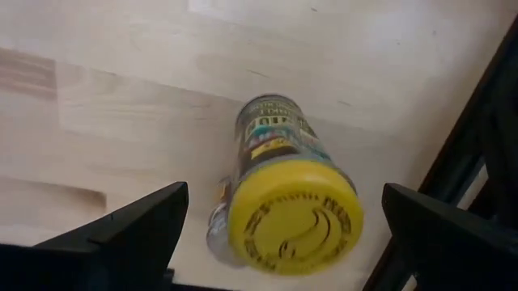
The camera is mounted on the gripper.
Question: How far must you still advance to be level with the yellow-lidded spice jar at (275,138) (centimetres)?
Answer: around 0.7 centimeters

Question: In camera terms, does the TCP go up or down to point at the yellow-lidded spice jar at (275,138)?
Answer: up

Question: Left/right offset of the yellow-lidded spice jar at (275,138) with respect to the end effector (centimetres)?
Answer: 0.4 centimeters to the left

